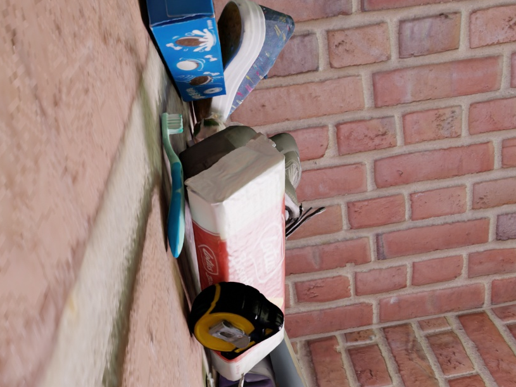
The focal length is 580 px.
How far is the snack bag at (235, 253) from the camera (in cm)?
48.2
